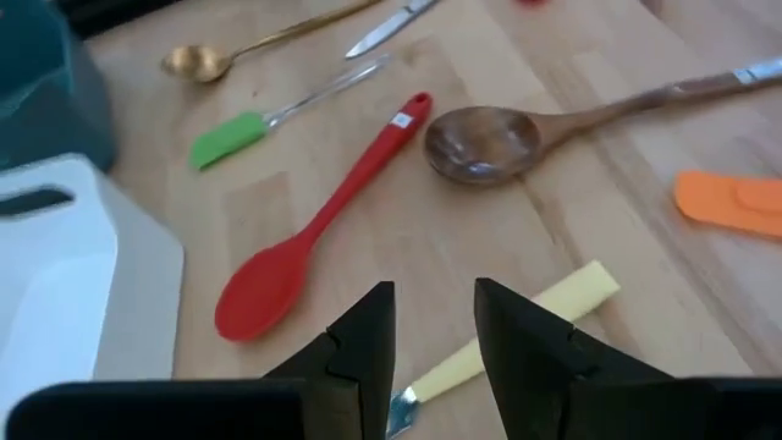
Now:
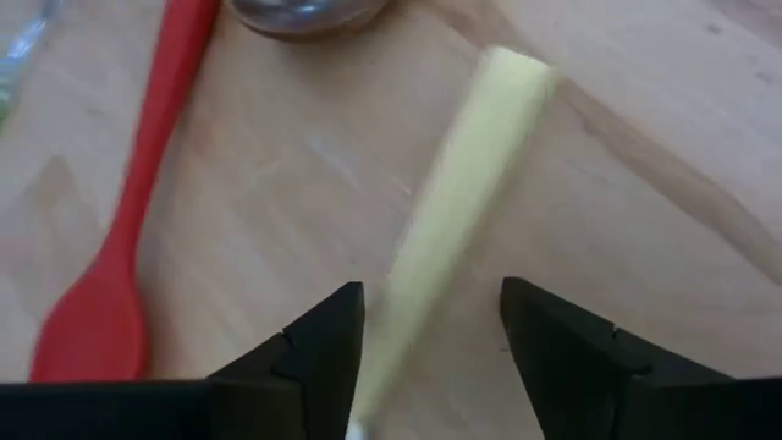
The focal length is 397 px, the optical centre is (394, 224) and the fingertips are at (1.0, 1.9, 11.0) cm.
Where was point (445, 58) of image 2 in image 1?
[524, 222]
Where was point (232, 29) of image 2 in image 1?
[412, 154]
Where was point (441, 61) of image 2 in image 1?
[522, 223]
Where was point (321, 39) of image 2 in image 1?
[459, 182]
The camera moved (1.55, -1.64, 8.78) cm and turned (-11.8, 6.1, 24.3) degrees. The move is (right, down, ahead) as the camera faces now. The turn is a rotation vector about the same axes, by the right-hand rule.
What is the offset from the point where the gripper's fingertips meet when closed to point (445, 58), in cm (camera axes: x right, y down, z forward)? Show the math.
In image 1: (524, 222)
Lens distortion: small
With the camera's turn undone = (524, 222) rotated by (11.8, -6.1, -24.3) degrees = (454, 97)
Disparity in y = 97 - 58 = 39 px
Pixels from centre = 97 - 224 = -127 px
Depth = (focal length * move down - pixels from centre * move ahead) / disparity = (397 * (-1.64) - (-127) * 8.78) / 39 = (-651.08 - (-1115.06)) / 39 = 463.98 / 39 = 11.9 cm
Right of the camera = (x - centre x) * depth / focal length = (445 - 394) * 11.9 / 397 = 1.5 cm
Down from the camera = (y - centre y) * depth / focal length = (58 - 224) * 11.9 / 397 = -5.0 cm
From the fingertips = (right, down, depth) - fingertips = (1.5, -5.0, 11.9) - (1.0, 1.9, 11.0) = (0.5, -6.9, 0.9) cm
Between the fingers? no
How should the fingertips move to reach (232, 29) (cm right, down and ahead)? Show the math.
In image 1: (412, 154)
Lens distortion: small
With the camera's turn undone = (412, 154) rotated by (11.8, -6.1, -24.3) degrees = (320, 75)
Disparity in x = 320 - 232 = 88 px
Pixels from centre = 320 - 394 = -74 px
Depth = (focal length * move right - pixels from centre * move ahead) / disparity = (397 * 1.55 - (-74) * 8.78) / 88 = (615.35 - (-649.72)) / 88 = 1265.07 / 88 = 14.4 cm
Right of the camera = (x - centre x) * depth / focal length = (232 - 394) * 14.4 / 397 = -5.9 cm
Down from the camera = (y - centre y) * depth / focal length = (29 - 224) * 14.4 / 397 = -7.1 cm
From the fingertips = (right, down, depth) - fingertips = (-5.9, -7.1, 14.4) - (1.0, 1.9, 11.0) = (-6.9, -9.0, 3.4) cm
Between the fingers? no
